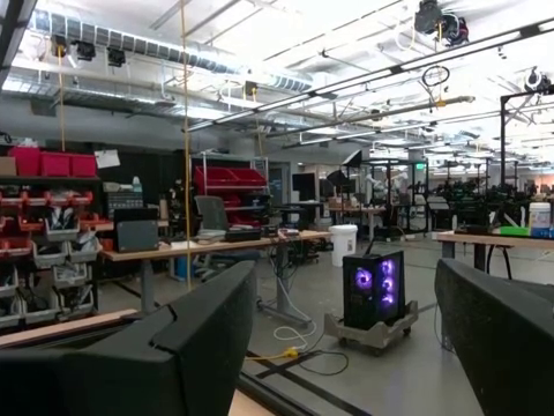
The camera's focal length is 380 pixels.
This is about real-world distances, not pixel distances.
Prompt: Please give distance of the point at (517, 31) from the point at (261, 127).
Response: 286 centimeters

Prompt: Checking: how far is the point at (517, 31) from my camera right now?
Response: 285 centimeters

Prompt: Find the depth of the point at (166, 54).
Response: 336 centimeters

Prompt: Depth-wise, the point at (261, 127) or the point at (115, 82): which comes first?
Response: The point at (115, 82)

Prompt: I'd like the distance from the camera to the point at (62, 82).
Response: 376 centimeters

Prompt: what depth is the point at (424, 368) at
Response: 193 centimeters

